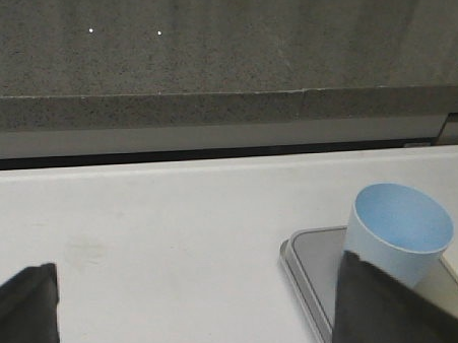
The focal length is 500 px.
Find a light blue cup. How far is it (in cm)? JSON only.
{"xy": [399, 231], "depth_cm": 41.3}
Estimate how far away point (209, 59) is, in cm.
60.1
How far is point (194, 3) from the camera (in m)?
0.729
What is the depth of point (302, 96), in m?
0.566
